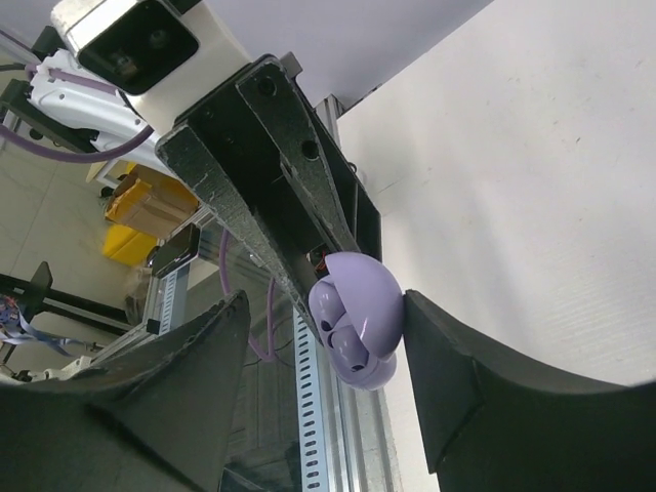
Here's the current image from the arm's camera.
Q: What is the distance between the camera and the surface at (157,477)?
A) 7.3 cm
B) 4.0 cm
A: A) 7.3 cm
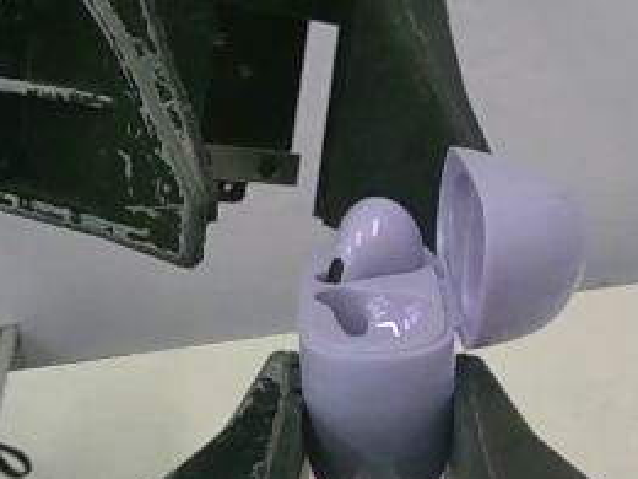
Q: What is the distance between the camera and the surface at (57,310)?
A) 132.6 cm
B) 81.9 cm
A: B) 81.9 cm
